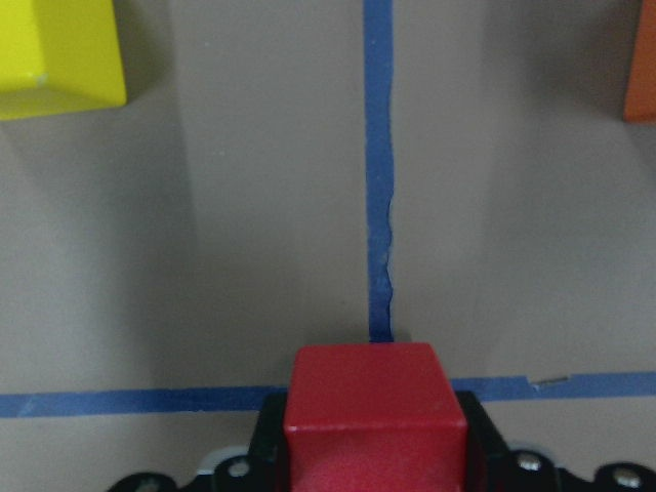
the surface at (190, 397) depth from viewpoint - 0.195 meters
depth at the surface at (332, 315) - 0.185 meters
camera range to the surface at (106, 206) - 0.175 meters
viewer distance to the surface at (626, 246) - 0.176 meters
